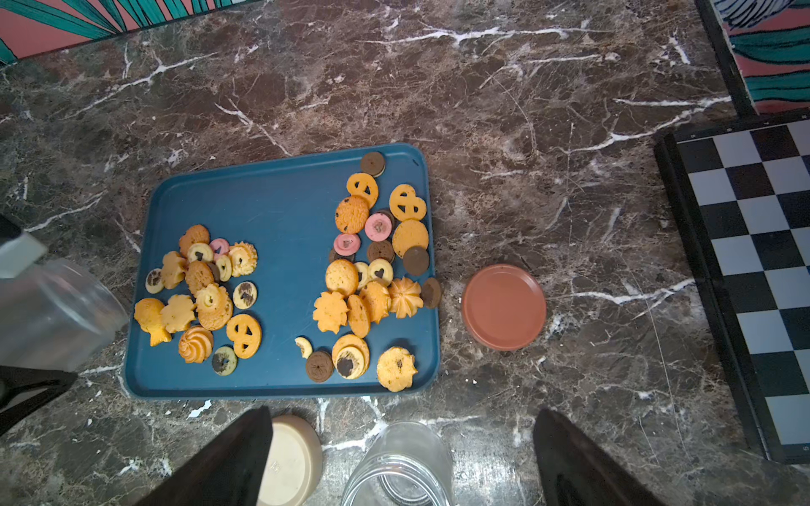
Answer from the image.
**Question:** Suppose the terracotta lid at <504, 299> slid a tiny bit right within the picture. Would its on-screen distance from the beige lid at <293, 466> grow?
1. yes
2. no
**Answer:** 1. yes

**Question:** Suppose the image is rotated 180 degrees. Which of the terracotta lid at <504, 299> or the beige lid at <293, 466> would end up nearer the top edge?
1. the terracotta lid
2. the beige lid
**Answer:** 2. the beige lid

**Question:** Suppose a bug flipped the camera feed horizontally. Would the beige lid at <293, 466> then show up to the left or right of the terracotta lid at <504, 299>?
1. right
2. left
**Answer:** 1. right

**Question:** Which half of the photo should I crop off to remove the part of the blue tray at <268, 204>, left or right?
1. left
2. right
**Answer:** 1. left

